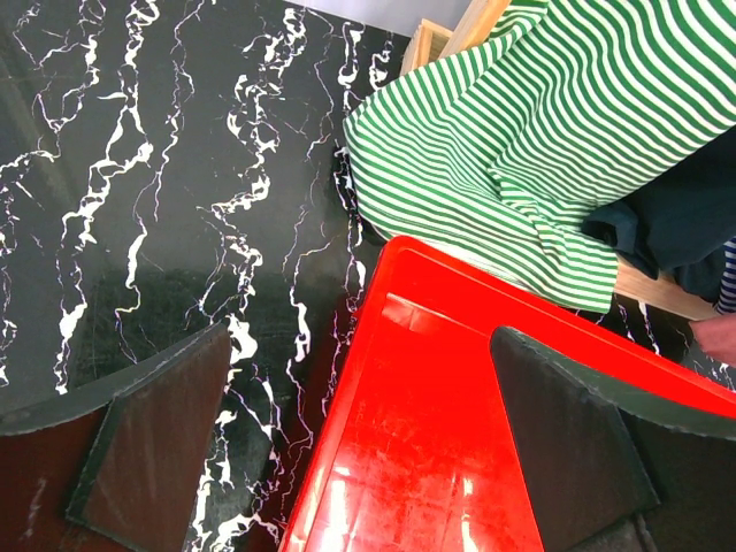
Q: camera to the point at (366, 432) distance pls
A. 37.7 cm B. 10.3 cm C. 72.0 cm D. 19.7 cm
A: A
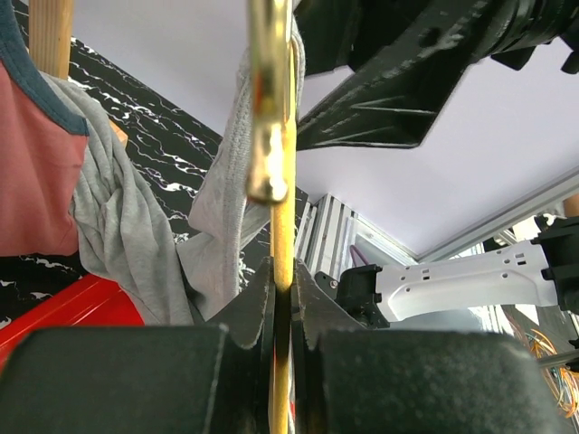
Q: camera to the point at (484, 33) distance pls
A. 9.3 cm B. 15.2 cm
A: B
